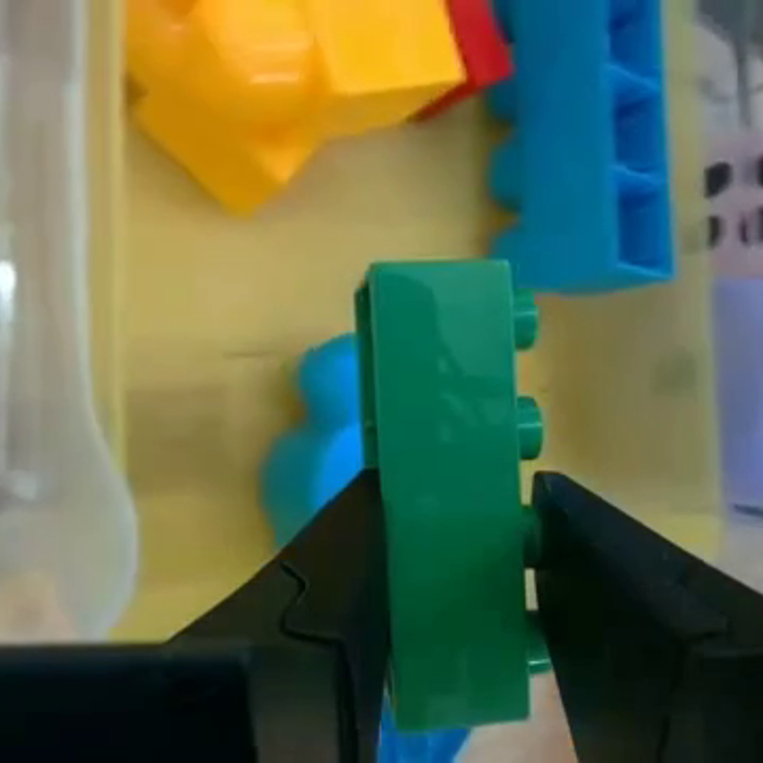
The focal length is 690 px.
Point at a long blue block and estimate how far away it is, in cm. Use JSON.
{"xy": [579, 162], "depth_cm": 21.4}
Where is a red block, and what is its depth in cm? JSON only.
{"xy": [486, 51], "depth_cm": 21.3}
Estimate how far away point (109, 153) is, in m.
0.122
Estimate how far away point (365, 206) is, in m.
0.224
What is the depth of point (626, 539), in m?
0.079
